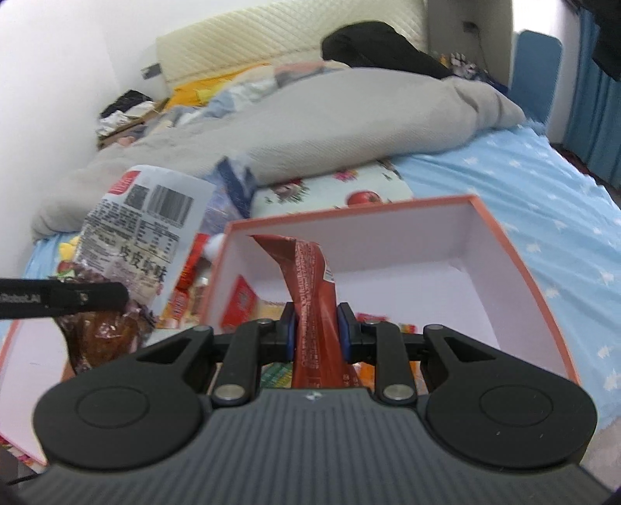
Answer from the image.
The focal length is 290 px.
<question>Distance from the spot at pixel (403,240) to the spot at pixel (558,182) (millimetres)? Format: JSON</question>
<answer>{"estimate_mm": 524}</answer>
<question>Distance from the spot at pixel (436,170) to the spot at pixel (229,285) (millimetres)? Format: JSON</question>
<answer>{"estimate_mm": 499}</answer>
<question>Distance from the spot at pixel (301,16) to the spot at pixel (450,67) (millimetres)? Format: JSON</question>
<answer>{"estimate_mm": 1062}</answer>
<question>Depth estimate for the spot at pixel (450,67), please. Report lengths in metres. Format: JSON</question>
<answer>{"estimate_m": 1.592}</answer>
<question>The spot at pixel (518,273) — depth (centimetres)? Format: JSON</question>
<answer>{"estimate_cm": 25.3}</answer>
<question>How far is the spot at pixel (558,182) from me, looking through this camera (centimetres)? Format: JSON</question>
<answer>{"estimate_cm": 52.4}</answer>
